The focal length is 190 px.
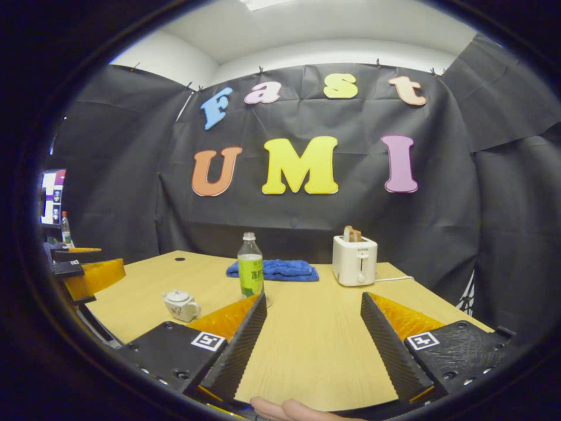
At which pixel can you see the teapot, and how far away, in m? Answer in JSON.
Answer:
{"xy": [181, 304], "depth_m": 0.302}

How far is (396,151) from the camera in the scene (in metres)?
0.709

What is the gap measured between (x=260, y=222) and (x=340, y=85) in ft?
3.303

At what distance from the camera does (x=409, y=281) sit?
50.2 cm

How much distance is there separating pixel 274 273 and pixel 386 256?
497 millimetres

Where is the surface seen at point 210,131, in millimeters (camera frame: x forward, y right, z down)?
(1087, -487, -582)

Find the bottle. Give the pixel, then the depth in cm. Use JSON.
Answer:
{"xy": [250, 269], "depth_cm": 43.1}

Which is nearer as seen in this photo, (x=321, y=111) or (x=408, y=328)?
(x=408, y=328)

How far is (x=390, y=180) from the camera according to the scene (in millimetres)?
712

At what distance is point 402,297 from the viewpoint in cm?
40.1

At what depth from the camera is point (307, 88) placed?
2.956ft

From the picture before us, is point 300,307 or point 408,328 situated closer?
point 408,328

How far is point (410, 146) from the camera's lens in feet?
2.245

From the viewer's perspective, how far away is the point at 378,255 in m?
0.726

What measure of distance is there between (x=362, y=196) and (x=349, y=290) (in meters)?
0.451

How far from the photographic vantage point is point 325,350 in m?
0.244

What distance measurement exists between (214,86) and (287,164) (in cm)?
115.0

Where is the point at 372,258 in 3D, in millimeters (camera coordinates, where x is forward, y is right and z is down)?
(517, 283, 173)

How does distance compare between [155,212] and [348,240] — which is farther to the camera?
[155,212]
